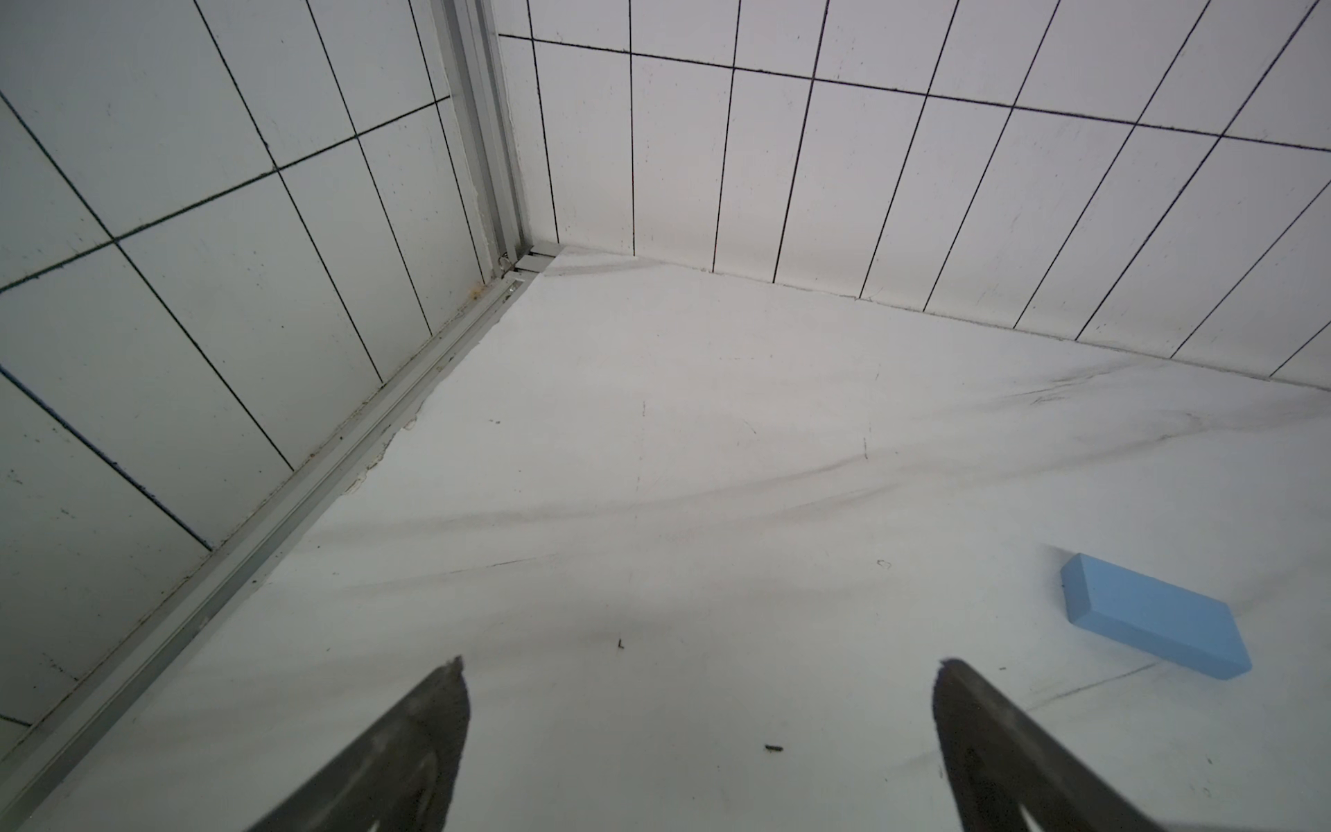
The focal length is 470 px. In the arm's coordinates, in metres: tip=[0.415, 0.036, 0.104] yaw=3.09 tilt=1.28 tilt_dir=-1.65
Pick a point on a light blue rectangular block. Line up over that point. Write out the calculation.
Light blue rectangular block: at (1153, 622)
Where the gripper would land: (656, 782)
Error right in the image ≈ 0.208 m
Error up in the image ≈ 0.051 m
Image right, in the arm's axes = (cos(yaw), sin(yaw)) = (cos(3.09), sin(3.09)) = (-0.999, 0.052)
Image up, in the arm's axes = (-sin(yaw), cos(yaw)) = (-0.052, -0.999)
Move = error right · image right + error up · image up = 0.208 · (-0.999, 0.052) + 0.051 · (-0.052, -0.999) = (-0.210, -0.040) m
New position = tip + move = (0.415, 0.036) + (-0.210, -0.040) = (0.205, -0.004) m
Length of the move = √((-0.210)² + (-0.040)²) = 0.214 m
Already lined up (within 0.02 m)? 0.214 ≥ 0.02, so no
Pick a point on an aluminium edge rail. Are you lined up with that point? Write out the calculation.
Aluminium edge rail: at (288, 518)
Where the gripper would land: (656, 782)
Error right in the image ≈ -0.209 m
Error up in the image ≈ 0.118 m
Image right, in the arm's axes = (cos(yaw), sin(yaw)) = (cos(3.09), sin(3.09)) = (-0.999, 0.052)
Image up, in the arm's axes = (-sin(yaw), cos(yaw)) = (-0.052, -0.999)
Move = error right · image right + error up · image up = -0.209 · (-0.999, 0.052) + 0.118 · (-0.052, -0.999) = (0.203, -0.129) m
New position = tip + move = (0.415, 0.036) + (0.203, -0.129) = (0.618, -0.093) m
Length of the move = √(0.203² + (-0.129)²) = 0.241 m
Lined up (within 0.02 m)? 0.241 ≥ 0.02, so no
